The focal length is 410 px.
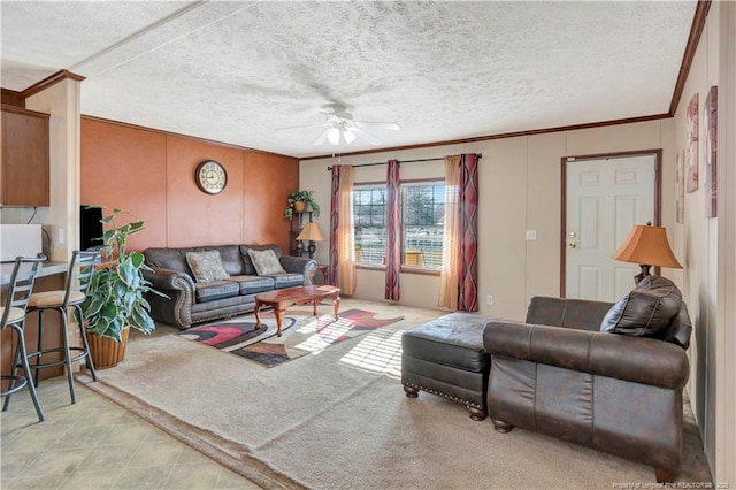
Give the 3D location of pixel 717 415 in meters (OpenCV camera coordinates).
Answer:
(1.58, 0.77, 1.83)

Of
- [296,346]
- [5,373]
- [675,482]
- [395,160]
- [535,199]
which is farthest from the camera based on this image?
[395,160]

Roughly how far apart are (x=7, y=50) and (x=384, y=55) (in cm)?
263

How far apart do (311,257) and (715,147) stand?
19.5ft

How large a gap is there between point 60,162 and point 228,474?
9.38 ft

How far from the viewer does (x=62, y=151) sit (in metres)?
3.28

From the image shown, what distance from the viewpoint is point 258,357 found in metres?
3.69

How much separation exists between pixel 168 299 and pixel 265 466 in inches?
124

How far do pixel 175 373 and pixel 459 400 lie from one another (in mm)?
2273

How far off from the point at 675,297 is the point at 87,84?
457 cm

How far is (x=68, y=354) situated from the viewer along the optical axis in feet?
9.13

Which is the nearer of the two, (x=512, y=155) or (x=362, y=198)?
(x=512, y=155)

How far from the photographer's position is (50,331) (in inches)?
126

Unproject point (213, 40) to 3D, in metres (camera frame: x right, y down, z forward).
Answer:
(-1.00, -1.33, 2.63)

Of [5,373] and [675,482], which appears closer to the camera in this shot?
[675,482]

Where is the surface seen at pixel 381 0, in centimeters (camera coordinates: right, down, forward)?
(7, -129, 214)

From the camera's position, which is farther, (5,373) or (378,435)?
(5,373)

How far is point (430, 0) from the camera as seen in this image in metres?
2.16

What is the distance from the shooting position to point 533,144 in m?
5.08

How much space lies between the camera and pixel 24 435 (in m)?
2.34

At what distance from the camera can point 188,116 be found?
4527 millimetres

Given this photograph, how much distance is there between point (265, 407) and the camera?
272cm

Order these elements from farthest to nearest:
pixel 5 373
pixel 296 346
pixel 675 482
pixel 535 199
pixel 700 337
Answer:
1. pixel 535 199
2. pixel 296 346
3. pixel 5 373
4. pixel 700 337
5. pixel 675 482
